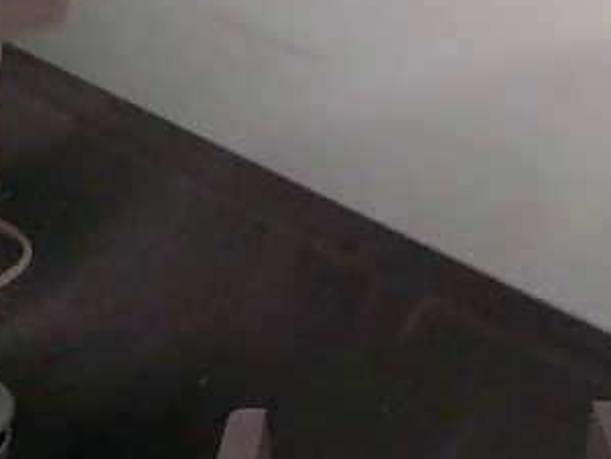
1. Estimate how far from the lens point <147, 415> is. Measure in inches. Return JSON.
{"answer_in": 11.7}
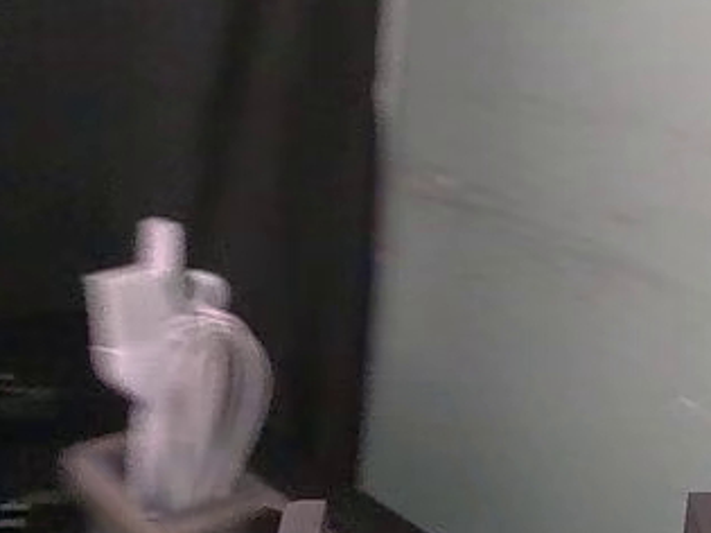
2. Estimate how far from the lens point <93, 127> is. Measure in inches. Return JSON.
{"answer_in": 36.6}
